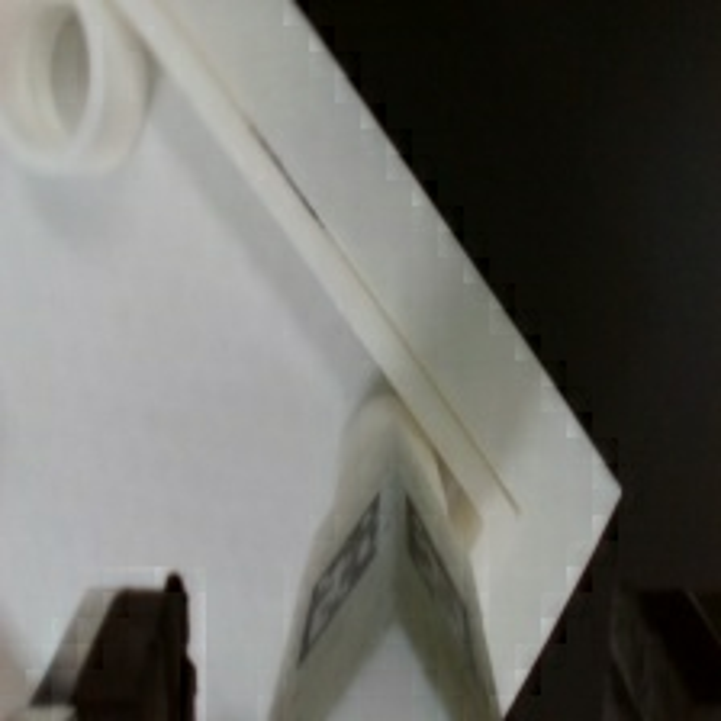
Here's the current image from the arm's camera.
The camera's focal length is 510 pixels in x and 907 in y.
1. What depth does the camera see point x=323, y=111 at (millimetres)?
129
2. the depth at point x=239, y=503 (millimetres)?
166
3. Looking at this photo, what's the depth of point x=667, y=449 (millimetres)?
165
